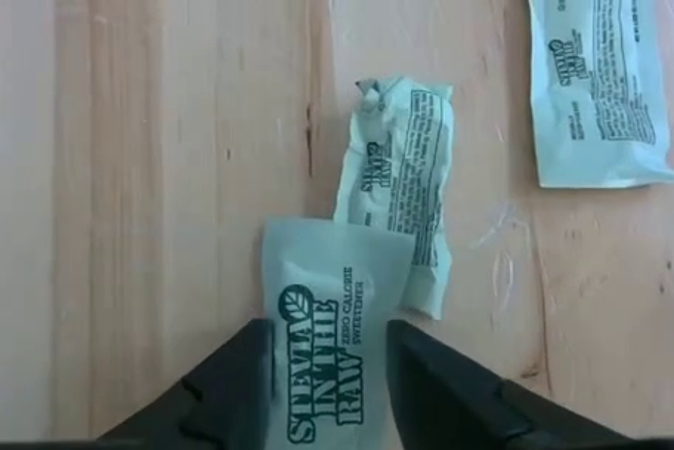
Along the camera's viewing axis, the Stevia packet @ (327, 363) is 0.104 m out.
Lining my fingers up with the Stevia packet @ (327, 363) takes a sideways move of 0.003 m left.
